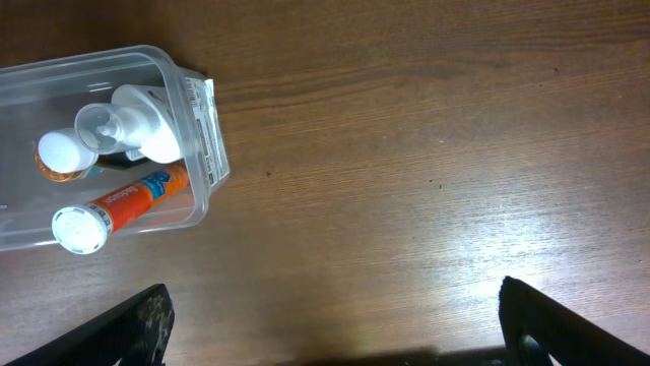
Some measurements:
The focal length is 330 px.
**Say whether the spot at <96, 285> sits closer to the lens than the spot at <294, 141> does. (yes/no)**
No.

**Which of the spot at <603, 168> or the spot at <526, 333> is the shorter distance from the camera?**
The spot at <526, 333>.

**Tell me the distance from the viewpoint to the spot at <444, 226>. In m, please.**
0.34 m.

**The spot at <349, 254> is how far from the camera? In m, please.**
0.36 m.

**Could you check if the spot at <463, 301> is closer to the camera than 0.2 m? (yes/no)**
No.

